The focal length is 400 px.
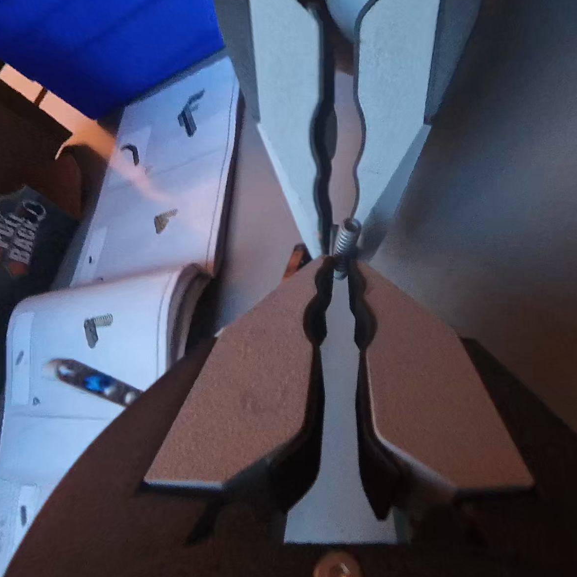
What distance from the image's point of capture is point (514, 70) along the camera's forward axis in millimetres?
191

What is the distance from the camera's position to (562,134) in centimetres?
16.4

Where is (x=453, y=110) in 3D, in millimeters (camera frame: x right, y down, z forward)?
(87, -92, 200)

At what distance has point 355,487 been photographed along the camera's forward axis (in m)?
0.151

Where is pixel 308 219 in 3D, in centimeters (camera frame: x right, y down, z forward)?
(1.0, -2.7, 15.9)

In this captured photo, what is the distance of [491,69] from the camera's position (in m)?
0.198

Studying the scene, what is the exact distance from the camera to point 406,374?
0.082 metres

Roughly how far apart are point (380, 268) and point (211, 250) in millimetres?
104

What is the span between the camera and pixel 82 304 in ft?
0.780

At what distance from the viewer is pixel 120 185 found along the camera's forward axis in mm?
330

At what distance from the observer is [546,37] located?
188mm

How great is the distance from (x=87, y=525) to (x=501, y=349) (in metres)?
0.138

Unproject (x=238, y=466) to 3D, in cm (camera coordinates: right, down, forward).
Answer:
(-0.8, 3.0, 6.8)

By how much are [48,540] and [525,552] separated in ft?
0.223

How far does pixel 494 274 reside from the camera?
0.156 metres
